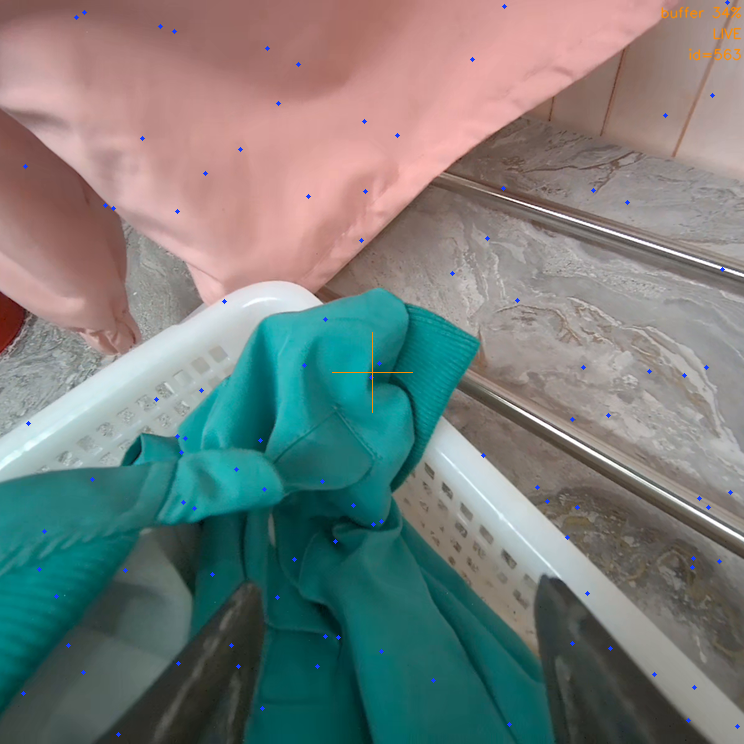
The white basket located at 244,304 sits seventeen centimetres from the gripper's fingertips.
